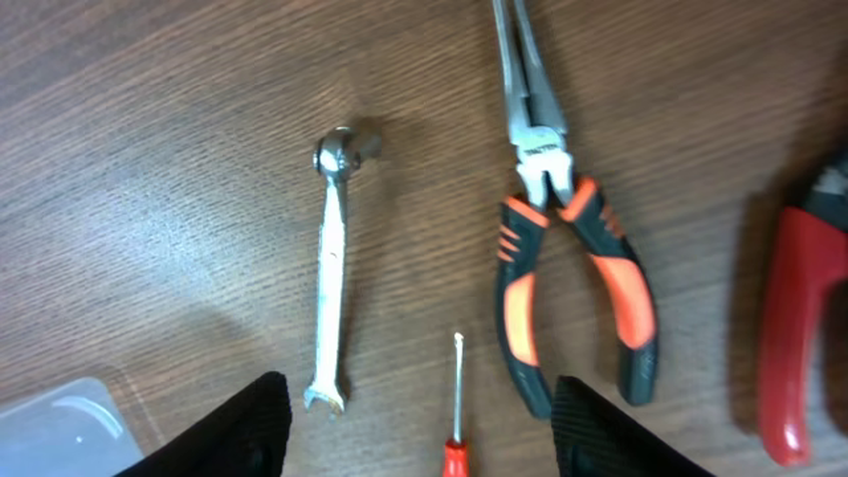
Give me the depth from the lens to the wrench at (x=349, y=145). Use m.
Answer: around 0.146 meters
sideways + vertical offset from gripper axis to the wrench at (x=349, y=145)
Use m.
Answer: left: 0.024 meters and up: 0.039 meters
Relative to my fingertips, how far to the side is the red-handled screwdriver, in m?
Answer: right: 0.015 meters
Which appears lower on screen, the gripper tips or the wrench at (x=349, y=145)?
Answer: the gripper tips
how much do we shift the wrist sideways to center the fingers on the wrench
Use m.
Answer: left: 0.024 meters
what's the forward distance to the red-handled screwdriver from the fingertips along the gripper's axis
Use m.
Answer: around 0.060 meters
